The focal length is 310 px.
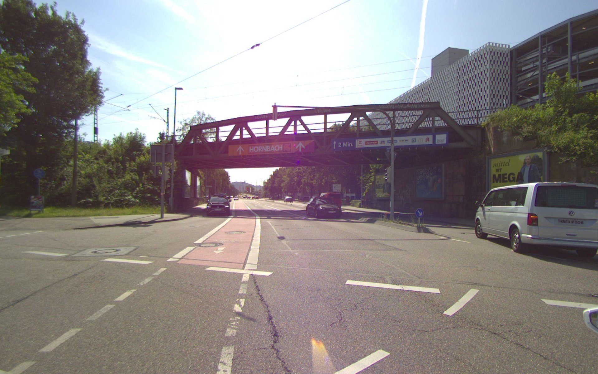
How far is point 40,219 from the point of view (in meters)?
16.2

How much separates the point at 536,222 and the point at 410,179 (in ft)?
71.0

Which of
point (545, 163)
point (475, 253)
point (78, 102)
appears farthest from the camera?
point (78, 102)

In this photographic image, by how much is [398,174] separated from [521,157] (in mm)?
13874

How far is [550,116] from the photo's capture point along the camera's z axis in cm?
1833

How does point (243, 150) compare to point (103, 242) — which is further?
point (243, 150)

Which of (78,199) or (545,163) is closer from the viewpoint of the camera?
(545,163)

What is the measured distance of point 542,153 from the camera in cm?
1640

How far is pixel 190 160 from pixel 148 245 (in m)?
28.2

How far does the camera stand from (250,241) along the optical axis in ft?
32.9

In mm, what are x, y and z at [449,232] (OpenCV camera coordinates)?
(6407, 1777, 13268)

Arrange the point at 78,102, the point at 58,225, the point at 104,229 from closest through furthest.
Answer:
the point at 104,229 → the point at 58,225 → the point at 78,102

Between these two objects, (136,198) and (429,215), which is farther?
(136,198)

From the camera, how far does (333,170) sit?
58298mm

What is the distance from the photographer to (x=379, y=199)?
35.1 meters

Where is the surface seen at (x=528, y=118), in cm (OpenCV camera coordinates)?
(1405, -422, 1899)

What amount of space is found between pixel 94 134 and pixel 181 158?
14.4 metres

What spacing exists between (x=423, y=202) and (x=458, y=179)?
4510mm

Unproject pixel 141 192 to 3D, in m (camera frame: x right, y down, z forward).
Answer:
(-13.37, 0.23, 25.67)

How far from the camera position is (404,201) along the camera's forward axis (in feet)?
98.6

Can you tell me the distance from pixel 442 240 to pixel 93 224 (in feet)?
51.2

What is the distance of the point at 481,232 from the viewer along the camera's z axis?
38.8 feet

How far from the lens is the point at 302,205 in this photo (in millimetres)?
36263
